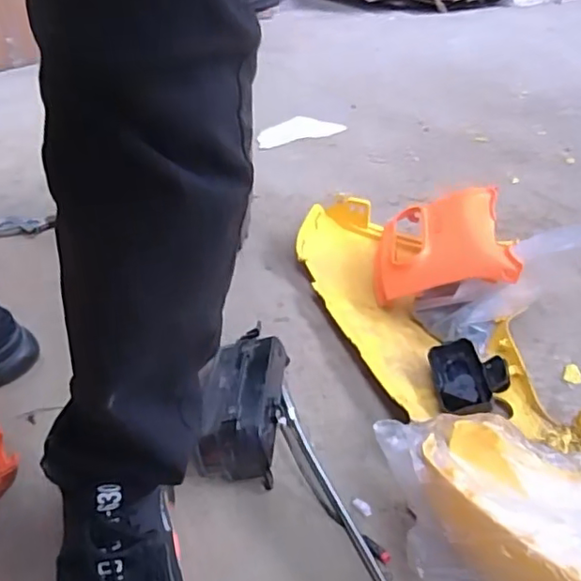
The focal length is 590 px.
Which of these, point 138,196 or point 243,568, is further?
point 243,568

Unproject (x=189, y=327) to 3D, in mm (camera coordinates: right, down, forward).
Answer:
(-60, 23, 344)

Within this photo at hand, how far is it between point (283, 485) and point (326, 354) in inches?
8.27

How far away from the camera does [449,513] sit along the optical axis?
1.380 ft

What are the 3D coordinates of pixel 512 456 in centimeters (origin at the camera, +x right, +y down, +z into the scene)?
(18.0, 13.7, 47.6)

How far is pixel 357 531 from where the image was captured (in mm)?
508

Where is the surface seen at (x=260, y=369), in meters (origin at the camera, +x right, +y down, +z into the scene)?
(-0.033, 0.088, 0.631)

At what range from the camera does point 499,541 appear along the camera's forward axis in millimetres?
388

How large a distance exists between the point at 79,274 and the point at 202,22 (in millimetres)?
165

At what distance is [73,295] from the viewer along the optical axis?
35.9cm

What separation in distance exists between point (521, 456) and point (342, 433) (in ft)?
0.65

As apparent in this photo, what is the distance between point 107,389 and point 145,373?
0.02 metres

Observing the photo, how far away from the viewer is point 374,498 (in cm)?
54.9

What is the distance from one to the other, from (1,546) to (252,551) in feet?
0.74

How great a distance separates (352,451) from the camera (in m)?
0.60

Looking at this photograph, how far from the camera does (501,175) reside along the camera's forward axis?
120.4 cm

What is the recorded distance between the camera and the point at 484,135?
1.36 meters

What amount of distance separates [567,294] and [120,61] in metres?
0.75

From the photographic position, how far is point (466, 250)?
75.6 cm
